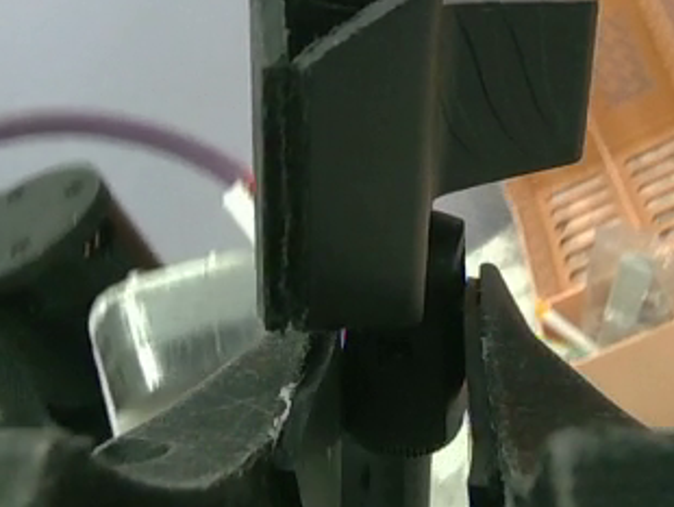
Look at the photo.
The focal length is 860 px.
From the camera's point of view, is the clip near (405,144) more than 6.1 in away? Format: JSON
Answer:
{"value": false}
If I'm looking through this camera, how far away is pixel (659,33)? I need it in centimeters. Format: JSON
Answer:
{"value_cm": 65.6}
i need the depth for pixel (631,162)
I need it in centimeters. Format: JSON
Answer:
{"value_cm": 74.3}
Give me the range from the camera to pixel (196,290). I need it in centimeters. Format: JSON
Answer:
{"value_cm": 20.3}
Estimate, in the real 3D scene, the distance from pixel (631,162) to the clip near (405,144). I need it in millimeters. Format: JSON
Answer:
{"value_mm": 692}
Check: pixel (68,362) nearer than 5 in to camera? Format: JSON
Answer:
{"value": false}
